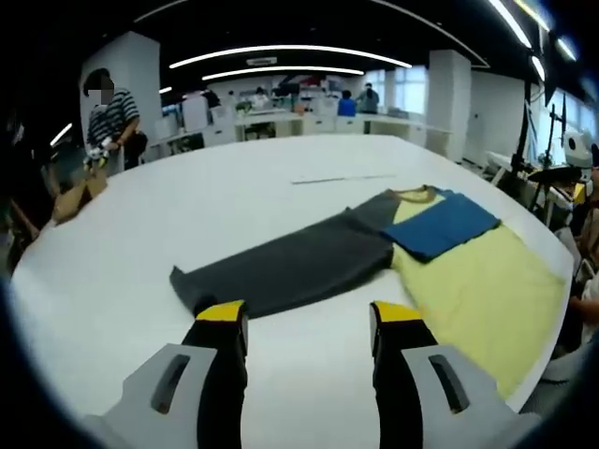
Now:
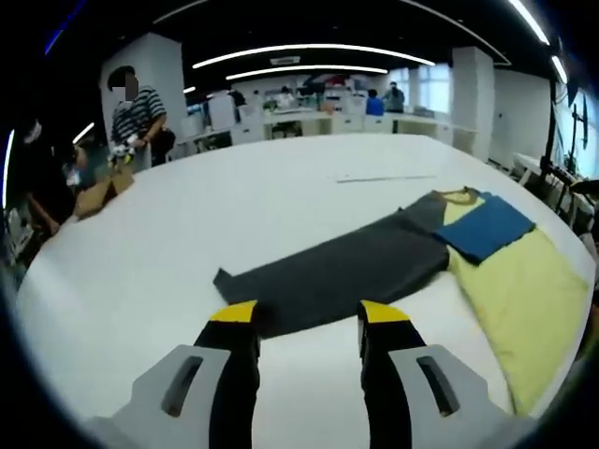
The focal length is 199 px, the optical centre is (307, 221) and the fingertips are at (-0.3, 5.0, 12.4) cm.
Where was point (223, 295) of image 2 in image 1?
[177, 291]
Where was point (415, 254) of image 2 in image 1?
[361, 253]
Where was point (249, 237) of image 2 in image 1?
[205, 236]
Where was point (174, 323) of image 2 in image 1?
[140, 322]
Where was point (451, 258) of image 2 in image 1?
[395, 256]
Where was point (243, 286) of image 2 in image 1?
[195, 283]
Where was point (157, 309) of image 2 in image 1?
[124, 306]
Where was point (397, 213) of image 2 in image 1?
[344, 213]
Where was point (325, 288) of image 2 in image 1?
[264, 285]
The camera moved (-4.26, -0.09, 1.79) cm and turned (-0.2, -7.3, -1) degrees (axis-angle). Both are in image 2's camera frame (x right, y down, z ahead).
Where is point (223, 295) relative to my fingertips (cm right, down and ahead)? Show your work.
In image 1: (177, 291)
Lens distortion: too large to triangulate
Estimated depth ≈ 20.3 cm
Right of the camera ≈ -9.7 cm
Down from the camera ≈ 8.5 cm
Offset = (right, down, depth) - fingertips = (-9.7, 8.5, 20.3) - (-0.3, 5.0, 12.4) = (-9.4, 3.5, 7.9) cm
Would the fingertips close on that exact spot? no
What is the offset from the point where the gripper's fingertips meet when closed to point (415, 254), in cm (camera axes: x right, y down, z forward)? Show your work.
In image 1: (361, 253)
Lens distortion: too large to triangulate
Estimated depth ≈ 23.7 cm
Right of the camera ≈ 14.4 cm
Down from the camera ≈ 4.5 cm
Offset = (right, down, depth) - fingertips = (14.4, 4.5, 23.7) - (-0.3, 5.0, 12.4) = (14.7, -0.5, 11.3) cm
Would the fingertips close on that exact spot? no
